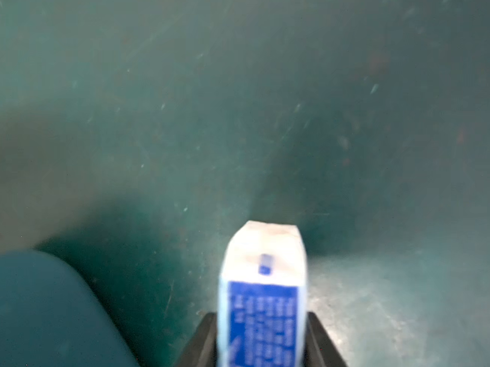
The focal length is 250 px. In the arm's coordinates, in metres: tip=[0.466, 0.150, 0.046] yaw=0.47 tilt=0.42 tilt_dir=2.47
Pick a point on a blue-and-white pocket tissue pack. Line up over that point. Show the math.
Blue-and-white pocket tissue pack: pixel (262, 275)
Going straight down, the gripper lands at: (249, 333)
Error right in the image: about 0.006 m
Error up in the image: about 0.028 m
Image right, in the arm's axes = (cos(yaw), sin(yaw)) = (cos(0.47), sin(0.47)) = (0.892, 0.453)
Image up, in the arm's axes = (-sin(yaw), cos(yaw)) = (-0.453, 0.892)
Move = error right * image right + error up * image up = 0.006 * (0.892, 0.453) + 0.028 * (-0.453, 0.892) = (-0.007, 0.028) m
Goal = tip + move = (0.466, 0.150) + (-0.007, 0.028) = (0.459, 0.178) m
Length of the move = sqrt((-0.007)^2 + 0.028^2) = 0.029 m
Already lined up (within 0.02 m)? 0.029 >= 0.02, so no
